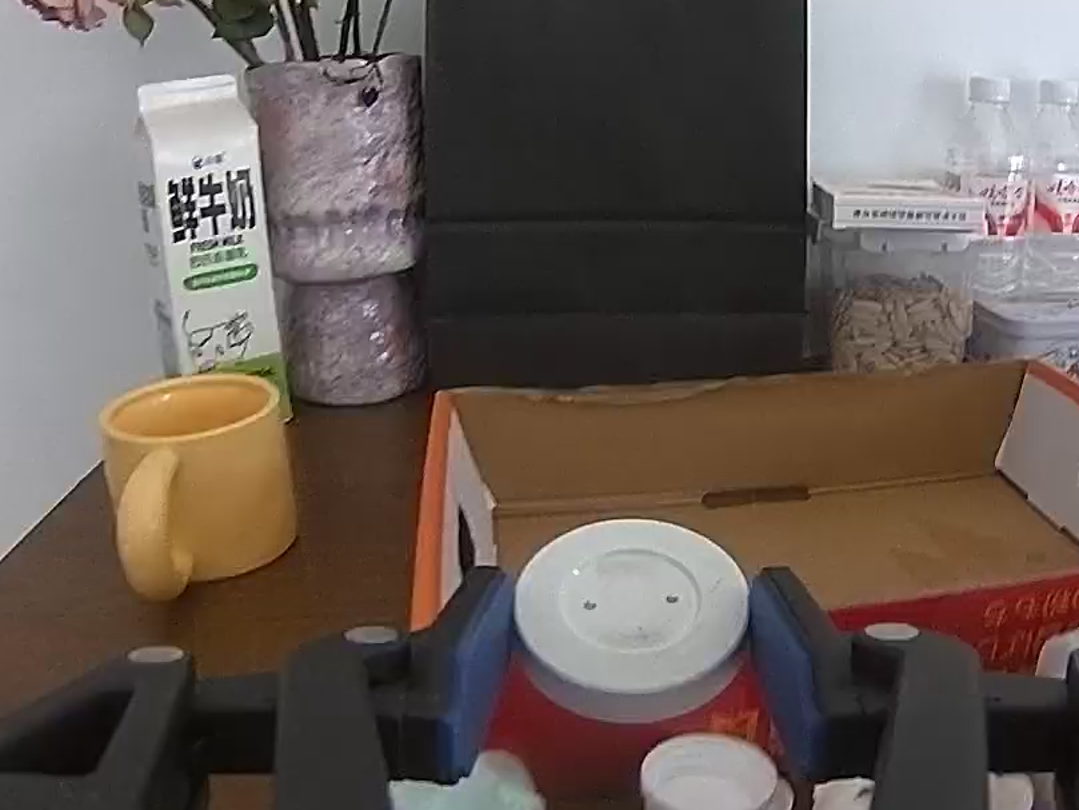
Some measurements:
Report the depth value at the yellow mug. (in m)
Answer:
0.427m
Tell me the width of the white lid at (628, 614) in the real world. (in m)
Answer:
0.032m
Quick one: depth of the milk carton (m)?
Answer:
0.583m
Report the depth value at the cardboard box at (999, 506). (in m)
Answer:
0.517m
please estimate depth for the white lid at (628, 614)
(in m)
Answer:
0.136m
